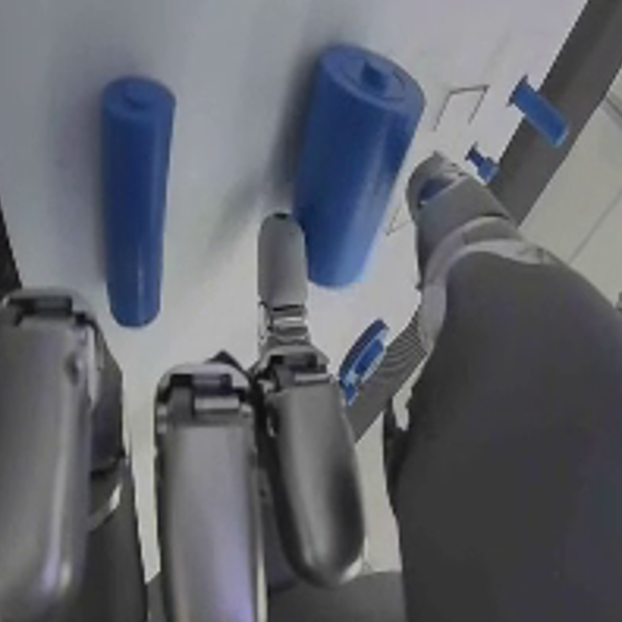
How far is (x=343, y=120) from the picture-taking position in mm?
109

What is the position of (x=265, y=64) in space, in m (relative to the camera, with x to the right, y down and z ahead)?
(-0.013, -0.052, 0.105)

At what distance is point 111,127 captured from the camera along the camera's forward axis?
76 millimetres

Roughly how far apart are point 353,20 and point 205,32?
0.050m

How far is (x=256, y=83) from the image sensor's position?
0.107 metres

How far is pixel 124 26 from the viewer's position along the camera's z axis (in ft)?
0.239

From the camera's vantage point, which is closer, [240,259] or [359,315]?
[240,259]

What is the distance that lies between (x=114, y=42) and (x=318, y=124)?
0.190 feet

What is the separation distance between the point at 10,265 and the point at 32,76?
0.116ft

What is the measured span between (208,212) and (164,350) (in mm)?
48

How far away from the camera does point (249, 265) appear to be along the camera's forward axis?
0.158 m

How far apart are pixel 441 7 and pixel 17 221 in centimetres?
14.9

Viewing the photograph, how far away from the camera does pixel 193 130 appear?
10.2 cm

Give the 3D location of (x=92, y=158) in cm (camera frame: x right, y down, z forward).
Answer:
(-4.8, -2.6, 8.5)

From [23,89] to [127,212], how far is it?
30mm

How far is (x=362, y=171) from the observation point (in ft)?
0.382

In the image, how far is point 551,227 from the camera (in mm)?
1457

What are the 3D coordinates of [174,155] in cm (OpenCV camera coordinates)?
(-3.5, -3.1, 10.2)

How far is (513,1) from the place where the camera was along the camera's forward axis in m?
0.177
